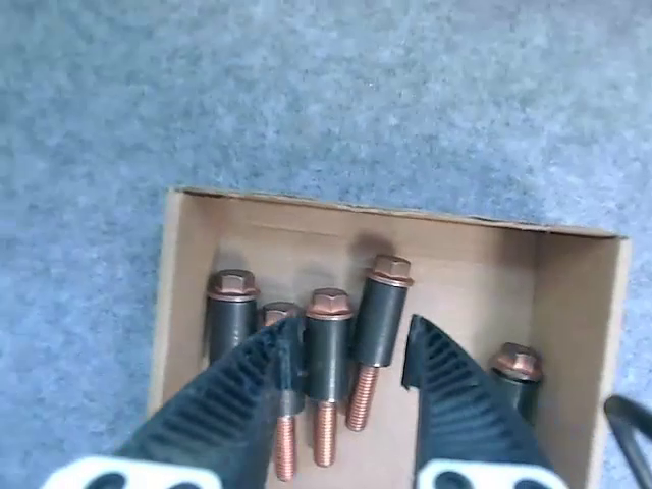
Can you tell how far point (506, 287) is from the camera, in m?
Measured from the camera, point (506, 287) is 0.196 m away.
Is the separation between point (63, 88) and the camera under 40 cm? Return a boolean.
true
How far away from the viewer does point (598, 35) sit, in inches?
The distance between the lens and point (598, 35) is 7.5 in.
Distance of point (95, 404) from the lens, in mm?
From where the picture was taken, point (95, 404) is about 198 mm away.
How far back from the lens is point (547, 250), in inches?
Measured from the camera, point (547, 250) is 7.4 in away.
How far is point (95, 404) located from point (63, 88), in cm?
The vector from point (95, 404) to point (63, 88) has a length of 13.3 cm.
